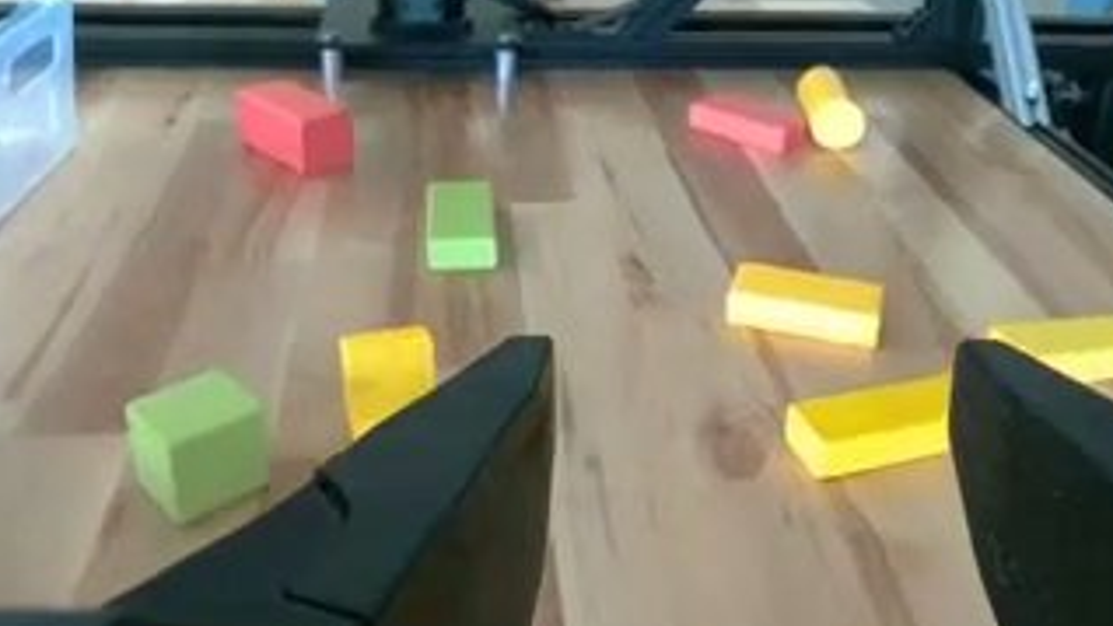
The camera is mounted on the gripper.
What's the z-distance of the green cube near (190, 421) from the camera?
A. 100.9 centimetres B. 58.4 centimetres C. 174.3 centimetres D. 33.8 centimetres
D
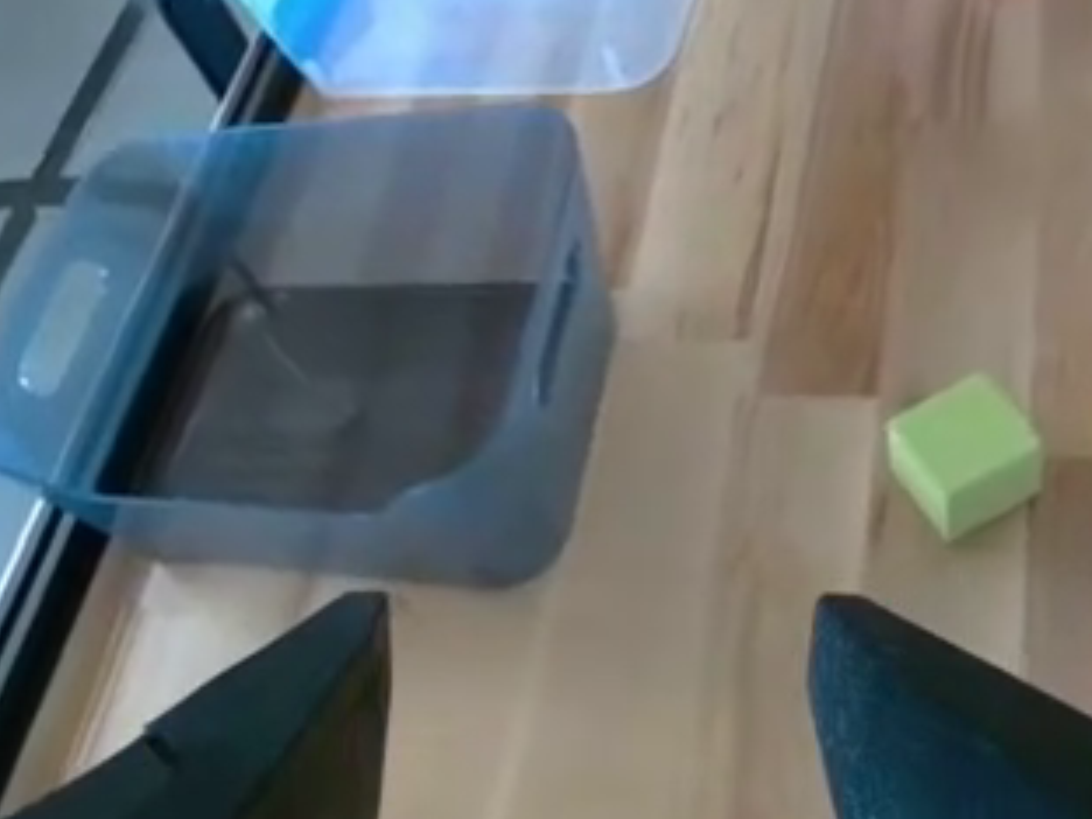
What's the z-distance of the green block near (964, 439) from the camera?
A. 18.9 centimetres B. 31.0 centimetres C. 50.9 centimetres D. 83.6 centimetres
B
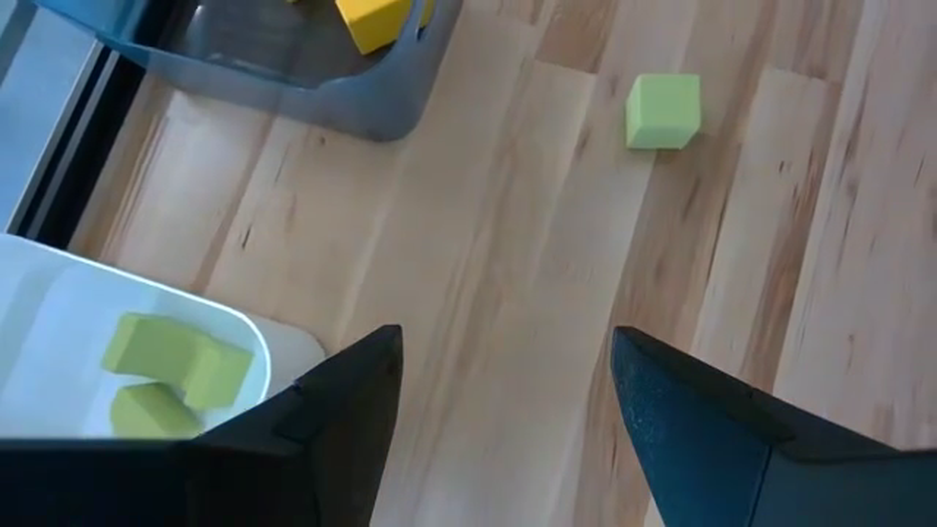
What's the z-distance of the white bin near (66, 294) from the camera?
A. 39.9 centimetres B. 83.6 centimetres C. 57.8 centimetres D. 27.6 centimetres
D
